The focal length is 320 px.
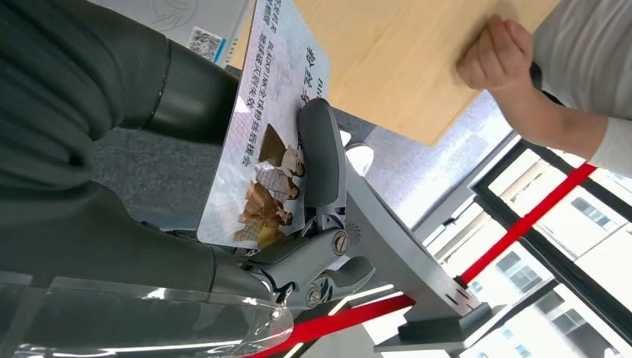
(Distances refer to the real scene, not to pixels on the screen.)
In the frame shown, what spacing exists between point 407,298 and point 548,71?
2.662ft

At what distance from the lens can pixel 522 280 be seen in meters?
3.144

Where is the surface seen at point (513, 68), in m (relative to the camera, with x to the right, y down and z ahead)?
(0.274, -0.159, 0.439)

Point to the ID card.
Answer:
(272, 120)

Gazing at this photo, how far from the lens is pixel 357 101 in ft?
1.375

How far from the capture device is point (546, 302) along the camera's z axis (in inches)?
116.91

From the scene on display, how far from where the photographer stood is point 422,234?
3514 millimetres

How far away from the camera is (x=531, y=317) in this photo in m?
3.042

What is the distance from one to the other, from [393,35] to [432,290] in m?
0.935

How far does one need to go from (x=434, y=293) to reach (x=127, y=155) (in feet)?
3.891

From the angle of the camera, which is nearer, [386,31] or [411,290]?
[386,31]

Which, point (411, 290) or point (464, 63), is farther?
point (411, 290)

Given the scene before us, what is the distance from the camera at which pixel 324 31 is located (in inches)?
12.85

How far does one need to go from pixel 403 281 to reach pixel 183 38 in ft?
3.637

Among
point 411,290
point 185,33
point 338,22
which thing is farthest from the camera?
point 411,290

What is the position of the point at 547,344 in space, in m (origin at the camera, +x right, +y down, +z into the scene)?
(2.138, 1.485, 2.922)

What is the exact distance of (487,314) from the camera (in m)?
1.118

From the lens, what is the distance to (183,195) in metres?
1.434
